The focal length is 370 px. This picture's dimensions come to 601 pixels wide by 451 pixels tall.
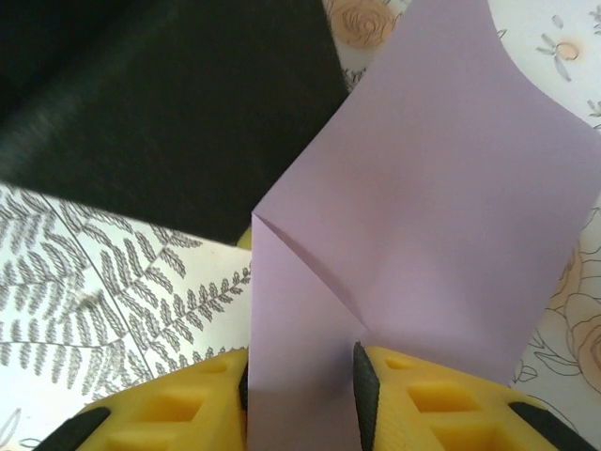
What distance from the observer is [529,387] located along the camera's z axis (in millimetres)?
109

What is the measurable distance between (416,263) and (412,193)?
0.02 meters

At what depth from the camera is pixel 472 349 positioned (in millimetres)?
110

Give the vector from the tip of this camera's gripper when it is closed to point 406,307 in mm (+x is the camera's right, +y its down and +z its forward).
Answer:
(29, -11, 16)

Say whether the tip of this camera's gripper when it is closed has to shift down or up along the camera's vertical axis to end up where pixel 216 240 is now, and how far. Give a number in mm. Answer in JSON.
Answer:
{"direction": "up", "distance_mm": 33}

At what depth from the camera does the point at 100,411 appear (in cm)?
6.3

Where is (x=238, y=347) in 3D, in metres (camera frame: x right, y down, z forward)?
(-0.019, 0.037, 0.110)

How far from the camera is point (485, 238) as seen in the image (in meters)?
0.12

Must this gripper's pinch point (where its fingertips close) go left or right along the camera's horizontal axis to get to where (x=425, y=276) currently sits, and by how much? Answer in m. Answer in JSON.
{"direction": "right", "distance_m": 0.036}

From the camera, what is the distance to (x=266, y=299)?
85 millimetres

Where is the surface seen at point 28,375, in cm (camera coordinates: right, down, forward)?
(-8.1, 4.4, 10.7)

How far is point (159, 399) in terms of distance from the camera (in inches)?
2.74

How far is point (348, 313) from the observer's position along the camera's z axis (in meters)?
0.10

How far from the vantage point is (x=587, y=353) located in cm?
11.2

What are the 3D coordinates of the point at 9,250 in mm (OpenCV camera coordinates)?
(-95, 8, 117)

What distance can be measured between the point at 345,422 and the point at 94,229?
0.10 metres

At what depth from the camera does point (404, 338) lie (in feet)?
0.35

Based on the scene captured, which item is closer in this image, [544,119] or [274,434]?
[274,434]

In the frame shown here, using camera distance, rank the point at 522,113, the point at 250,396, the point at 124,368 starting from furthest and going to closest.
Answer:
the point at 522,113 > the point at 124,368 > the point at 250,396

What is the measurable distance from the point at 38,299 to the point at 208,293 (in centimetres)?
5.3

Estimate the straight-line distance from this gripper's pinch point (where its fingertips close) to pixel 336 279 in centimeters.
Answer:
2.3

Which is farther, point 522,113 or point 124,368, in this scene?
point 522,113

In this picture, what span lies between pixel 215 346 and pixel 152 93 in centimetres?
8.2

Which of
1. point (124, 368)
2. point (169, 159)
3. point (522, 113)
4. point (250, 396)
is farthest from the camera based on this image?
point (522, 113)

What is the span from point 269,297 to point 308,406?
0.03m

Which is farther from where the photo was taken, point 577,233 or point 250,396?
point 577,233

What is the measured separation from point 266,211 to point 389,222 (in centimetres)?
5.0
